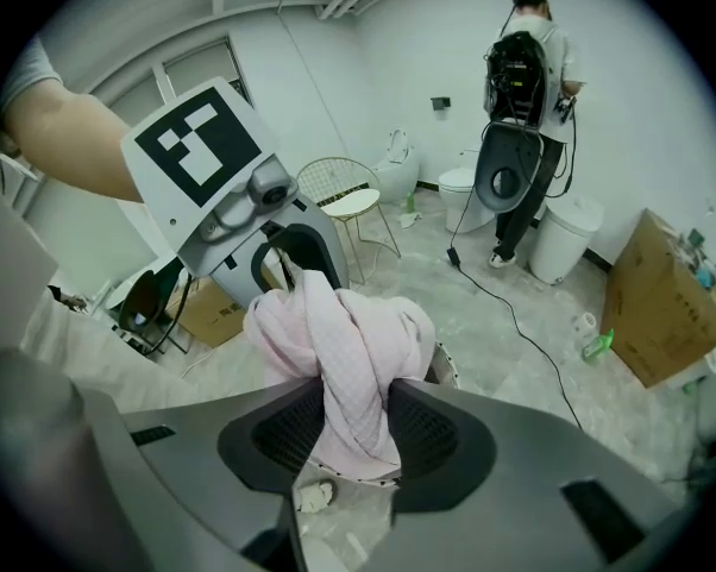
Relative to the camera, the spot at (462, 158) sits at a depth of 126.5 cm.
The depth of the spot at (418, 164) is 182.4 cm.
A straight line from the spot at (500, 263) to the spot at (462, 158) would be 99.7 cm long.
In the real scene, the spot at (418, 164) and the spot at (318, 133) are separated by 126.2 cm, point to point.
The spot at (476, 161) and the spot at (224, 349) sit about 243.2 cm from each other.
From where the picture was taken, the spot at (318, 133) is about 177.3 cm away.
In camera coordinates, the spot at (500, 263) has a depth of 104.2 cm.
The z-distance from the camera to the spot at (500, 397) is 59.7 cm.
